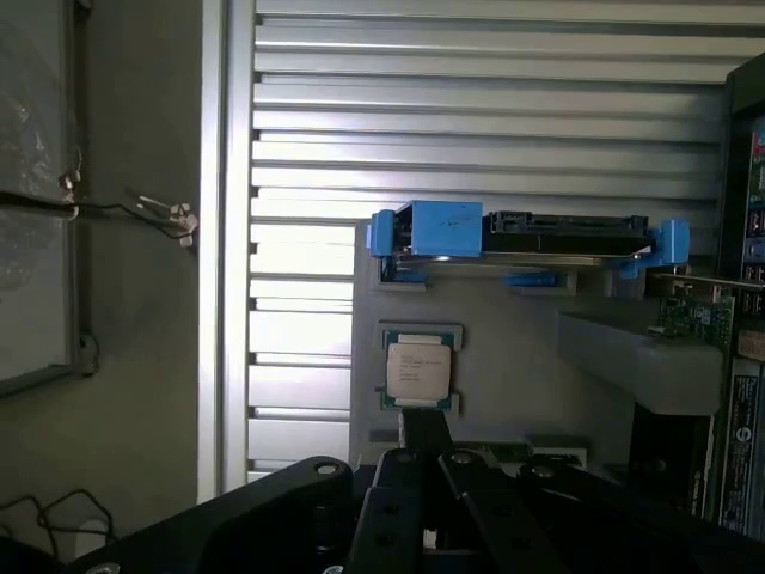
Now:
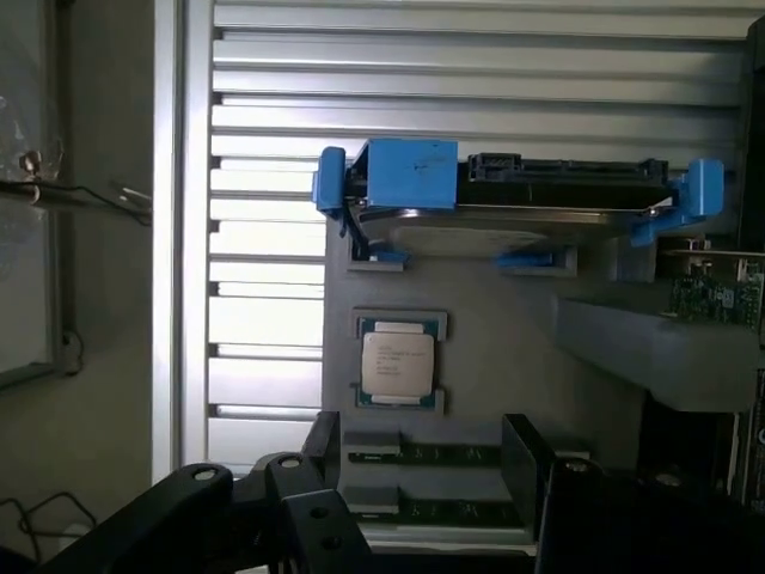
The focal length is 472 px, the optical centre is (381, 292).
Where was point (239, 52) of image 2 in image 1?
[277, 94]
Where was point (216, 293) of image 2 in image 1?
[255, 307]
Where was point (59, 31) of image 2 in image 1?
[76, 44]
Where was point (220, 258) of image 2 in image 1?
[259, 277]
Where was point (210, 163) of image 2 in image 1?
[250, 192]
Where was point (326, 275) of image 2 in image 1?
[355, 292]
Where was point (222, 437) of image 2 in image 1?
[261, 435]
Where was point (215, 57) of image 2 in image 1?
[255, 99]
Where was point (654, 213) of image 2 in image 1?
[637, 257]
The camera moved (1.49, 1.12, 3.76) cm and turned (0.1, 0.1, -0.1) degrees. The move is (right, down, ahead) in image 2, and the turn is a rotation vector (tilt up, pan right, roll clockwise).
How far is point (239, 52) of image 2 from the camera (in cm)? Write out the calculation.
In image 1: (277, 94)
Lens distortion: small
With the camera's turn undone = (277, 94) rotated by (-0.1, -0.1, 0.1) degrees = (277, 95)
Parallax in y = 95 - 52 = 43 px
Pixels from centre = 95 - 292 = -197 px
Depth = (focal length × move down - pixels from centre × move ahead) / parallax = (472 × 1.12 - (-197) × 3.76) / 43 = (528.64 - (-740.72)) / 43 = 1269.36 / 43 = 29.5 cm
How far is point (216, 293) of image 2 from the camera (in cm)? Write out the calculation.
In image 1: (255, 307)
Lens distortion: small
With the camera's turn undone = (255, 307) rotated by (-0.1, -0.1, 0.1) degrees = (254, 308)
Parallax in x = 254 - 216 = 38 px
Pixels from centre = 254 - 381 = -127 px
Depth = (focal length × move right - pixels from centre × move ahead) / parallax = (472 × 1.49 - (-127) × 3.76) / 38 = (703.28 - (-477.52)) / 38 = 1180.8 / 38 = 31.1 cm
